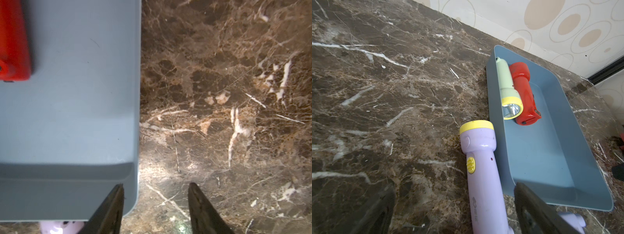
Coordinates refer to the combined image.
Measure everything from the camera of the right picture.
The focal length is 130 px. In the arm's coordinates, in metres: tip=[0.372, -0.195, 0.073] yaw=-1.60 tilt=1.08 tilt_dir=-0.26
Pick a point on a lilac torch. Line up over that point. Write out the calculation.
Lilac torch: pixel (483, 182)
Where the gripper would land: (431, 196)
Error right in the picture ≈ 0.046 m
Error up in the picture ≈ 0.010 m
Picture right, in the arm's axes = (cos(yaw), sin(yaw)) = (cos(-1.60), sin(-1.60)) = (-0.029, -1.000)
Picture up, in the arm's axes = (-sin(yaw), cos(yaw)) = (1.000, -0.029)
Move = error right × picture right + error up × picture up = 0.046 × (-0.029, -1.000) + 0.010 × (1.000, -0.029) = (0.009, -0.046) m
Goal = tip + move = (0.372, -0.195) + (0.009, -0.046) = (0.381, -0.241) m
Length of the move = √(0.009² + (-0.046)²) = 0.047 m
Lined up before the move (within 0.02 m)? 0.047 ≥ 0.02, so no
